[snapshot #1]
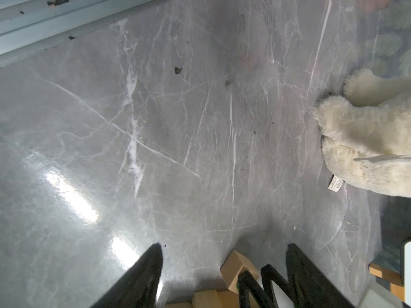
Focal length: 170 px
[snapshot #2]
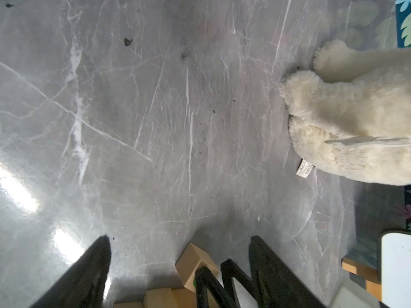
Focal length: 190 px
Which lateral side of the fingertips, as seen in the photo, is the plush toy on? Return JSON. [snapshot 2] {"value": "right"}
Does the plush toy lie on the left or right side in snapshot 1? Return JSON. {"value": "right"}
